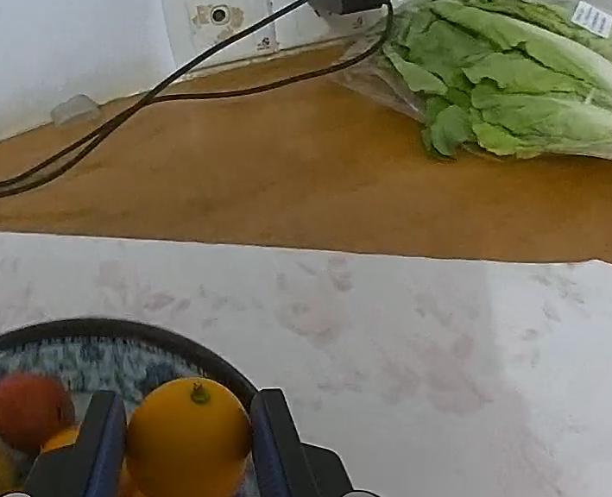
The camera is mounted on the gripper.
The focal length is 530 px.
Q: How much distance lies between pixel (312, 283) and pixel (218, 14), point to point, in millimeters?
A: Looks like 272 millimeters.
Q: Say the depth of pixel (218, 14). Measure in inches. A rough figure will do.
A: Looks like 16 inches.
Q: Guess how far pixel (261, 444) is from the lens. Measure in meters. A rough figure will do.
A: Roughly 0.10 meters.
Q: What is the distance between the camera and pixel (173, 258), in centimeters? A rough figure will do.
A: About 26 centimeters.
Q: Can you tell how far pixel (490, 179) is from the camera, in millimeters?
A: About 305 millimeters from the camera.
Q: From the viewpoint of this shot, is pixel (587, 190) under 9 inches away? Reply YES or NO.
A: NO
